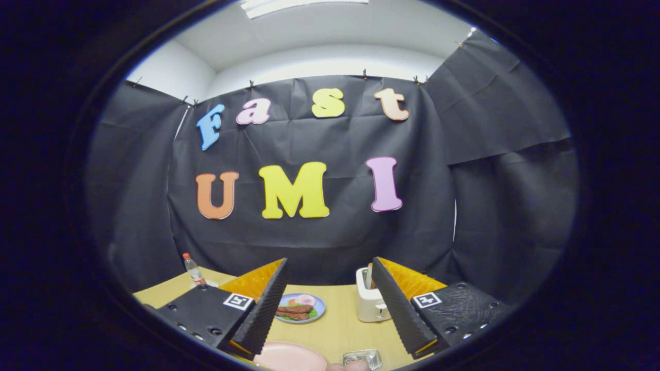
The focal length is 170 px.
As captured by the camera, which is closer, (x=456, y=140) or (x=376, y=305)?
(x=376, y=305)

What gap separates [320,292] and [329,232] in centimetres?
34.2

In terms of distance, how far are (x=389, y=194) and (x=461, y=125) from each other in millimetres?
629

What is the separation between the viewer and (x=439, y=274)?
715 millimetres

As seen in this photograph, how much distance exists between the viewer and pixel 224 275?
0.608 m

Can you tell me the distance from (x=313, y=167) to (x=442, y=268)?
1013mm

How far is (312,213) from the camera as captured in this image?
79.3 centimetres

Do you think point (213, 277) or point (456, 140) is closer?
point (213, 277)

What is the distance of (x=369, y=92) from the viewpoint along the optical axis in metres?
0.883

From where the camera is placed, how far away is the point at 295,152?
2.694 ft

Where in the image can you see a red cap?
(186, 256)

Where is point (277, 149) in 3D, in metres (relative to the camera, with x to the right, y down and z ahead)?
(-0.303, -0.237, 0.818)

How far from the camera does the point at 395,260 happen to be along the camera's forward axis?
30.48 inches

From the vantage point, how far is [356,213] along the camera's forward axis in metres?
0.790

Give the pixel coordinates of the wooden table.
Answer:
(340, 330)

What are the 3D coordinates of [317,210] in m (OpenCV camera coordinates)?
(-0.084, 0.120, 0.795)

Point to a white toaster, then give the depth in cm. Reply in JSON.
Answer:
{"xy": [372, 301], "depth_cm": 32.9}

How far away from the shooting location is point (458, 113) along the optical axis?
644 millimetres

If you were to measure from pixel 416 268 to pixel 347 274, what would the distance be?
0.399m

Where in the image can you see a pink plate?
[289, 357]
